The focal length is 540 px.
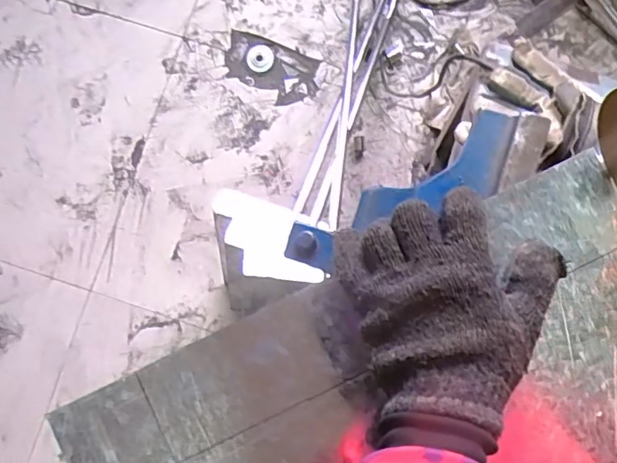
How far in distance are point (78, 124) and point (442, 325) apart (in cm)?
106.8

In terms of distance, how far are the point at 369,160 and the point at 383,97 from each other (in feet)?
0.466

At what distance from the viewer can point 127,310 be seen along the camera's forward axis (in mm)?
1164

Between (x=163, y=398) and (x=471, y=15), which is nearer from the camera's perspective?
(x=163, y=398)

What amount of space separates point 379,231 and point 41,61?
109.0cm

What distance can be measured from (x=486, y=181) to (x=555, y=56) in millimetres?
954

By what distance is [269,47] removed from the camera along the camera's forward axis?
1.198 meters

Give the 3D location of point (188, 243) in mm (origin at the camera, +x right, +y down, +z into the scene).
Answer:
(-253, 25, 1180)

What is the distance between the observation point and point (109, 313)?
45.81 inches

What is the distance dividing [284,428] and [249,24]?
3.339 feet

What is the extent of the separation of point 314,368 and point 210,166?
2.836ft

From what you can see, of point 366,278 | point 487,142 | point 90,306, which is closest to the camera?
point 366,278

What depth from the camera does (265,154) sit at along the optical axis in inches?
46.84

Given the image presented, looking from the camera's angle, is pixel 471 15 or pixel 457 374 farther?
pixel 471 15

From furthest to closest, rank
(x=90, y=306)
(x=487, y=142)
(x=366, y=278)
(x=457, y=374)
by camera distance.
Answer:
1. (x=90, y=306)
2. (x=487, y=142)
3. (x=366, y=278)
4. (x=457, y=374)

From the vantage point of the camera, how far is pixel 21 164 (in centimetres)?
118.4

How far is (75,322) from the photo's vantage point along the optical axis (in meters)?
1.181

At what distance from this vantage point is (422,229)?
0.341 meters

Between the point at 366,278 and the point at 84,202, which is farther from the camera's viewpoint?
the point at 84,202

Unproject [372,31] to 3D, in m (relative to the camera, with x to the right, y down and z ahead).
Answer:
(0.140, -0.433, 1.172)

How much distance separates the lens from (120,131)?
1.196 metres

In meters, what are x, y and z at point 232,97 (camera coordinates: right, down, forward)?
(-0.163, -0.289, 1.195)

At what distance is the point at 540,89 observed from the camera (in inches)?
24.13
